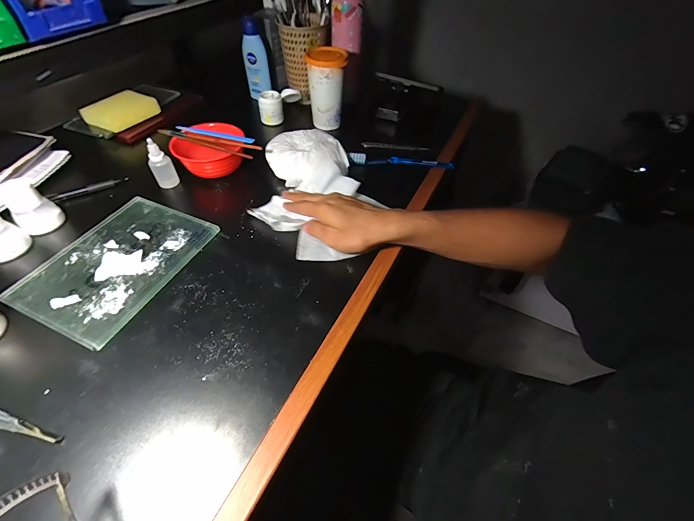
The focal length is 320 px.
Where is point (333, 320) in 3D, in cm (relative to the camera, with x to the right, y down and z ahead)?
(-1.5, 6.9, 37.0)

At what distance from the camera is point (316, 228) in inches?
16.86

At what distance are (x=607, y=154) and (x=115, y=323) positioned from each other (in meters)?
1.209

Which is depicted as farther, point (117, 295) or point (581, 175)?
point (581, 175)

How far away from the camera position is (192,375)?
1.064ft

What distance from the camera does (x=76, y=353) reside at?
331 mm

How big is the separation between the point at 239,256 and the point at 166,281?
0.090 m

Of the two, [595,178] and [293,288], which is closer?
[293,288]

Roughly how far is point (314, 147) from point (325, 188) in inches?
2.83

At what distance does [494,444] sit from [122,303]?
0.456m

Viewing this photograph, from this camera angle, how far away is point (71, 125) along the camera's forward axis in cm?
60.0

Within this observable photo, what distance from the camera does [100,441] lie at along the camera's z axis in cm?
28.4

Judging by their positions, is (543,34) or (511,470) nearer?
(511,470)

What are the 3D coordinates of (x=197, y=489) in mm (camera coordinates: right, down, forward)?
(-124, 189, 268)

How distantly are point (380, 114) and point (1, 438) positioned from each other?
70.0 cm

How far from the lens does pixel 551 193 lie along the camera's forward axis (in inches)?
37.66

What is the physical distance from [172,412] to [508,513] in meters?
0.340

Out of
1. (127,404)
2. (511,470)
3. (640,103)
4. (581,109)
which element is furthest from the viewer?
(581,109)

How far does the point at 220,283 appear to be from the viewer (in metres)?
0.397

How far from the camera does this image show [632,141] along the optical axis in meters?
0.832

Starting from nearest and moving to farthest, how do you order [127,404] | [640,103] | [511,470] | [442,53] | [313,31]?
[127,404], [511,470], [313,31], [640,103], [442,53]

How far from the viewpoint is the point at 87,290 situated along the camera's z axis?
1.218ft

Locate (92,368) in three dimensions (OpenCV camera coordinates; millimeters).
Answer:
(-256, 108, 325)
